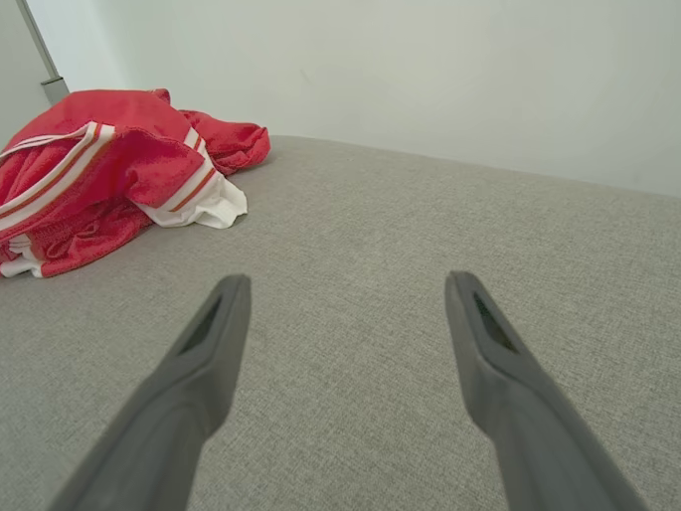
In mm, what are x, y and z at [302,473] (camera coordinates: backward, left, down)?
(-189, 15, 86)

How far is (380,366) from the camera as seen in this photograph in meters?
0.224

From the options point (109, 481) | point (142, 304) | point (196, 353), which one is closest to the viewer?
point (109, 481)

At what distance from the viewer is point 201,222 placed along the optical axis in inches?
15.14

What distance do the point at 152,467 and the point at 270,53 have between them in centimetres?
78.3

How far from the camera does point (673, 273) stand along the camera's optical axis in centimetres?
23.9

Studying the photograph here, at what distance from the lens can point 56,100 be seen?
3.510ft

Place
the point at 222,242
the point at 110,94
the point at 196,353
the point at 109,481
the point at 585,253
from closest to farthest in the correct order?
1. the point at 109,481
2. the point at 196,353
3. the point at 585,253
4. the point at 222,242
5. the point at 110,94

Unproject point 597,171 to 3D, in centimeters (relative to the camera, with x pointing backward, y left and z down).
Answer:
(-52.7, -28.7, -9.4)

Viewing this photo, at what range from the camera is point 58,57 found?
3.519ft

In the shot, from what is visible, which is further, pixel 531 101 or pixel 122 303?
pixel 531 101

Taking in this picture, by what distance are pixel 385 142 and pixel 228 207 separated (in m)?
0.384

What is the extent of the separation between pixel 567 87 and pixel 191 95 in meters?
0.712

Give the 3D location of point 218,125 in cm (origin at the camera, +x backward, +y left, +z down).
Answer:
(-47.4, 11.6, -12.4)

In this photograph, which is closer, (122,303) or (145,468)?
(145,468)

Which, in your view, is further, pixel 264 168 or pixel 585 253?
pixel 264 168

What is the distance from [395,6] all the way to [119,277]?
1.504 ft

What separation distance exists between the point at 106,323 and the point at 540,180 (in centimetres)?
31.0

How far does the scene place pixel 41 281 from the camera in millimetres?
368

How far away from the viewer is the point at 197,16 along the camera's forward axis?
2.750ft

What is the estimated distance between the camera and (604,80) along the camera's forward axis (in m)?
0.479

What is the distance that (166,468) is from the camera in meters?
0.069

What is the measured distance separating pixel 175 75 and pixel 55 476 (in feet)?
2.933
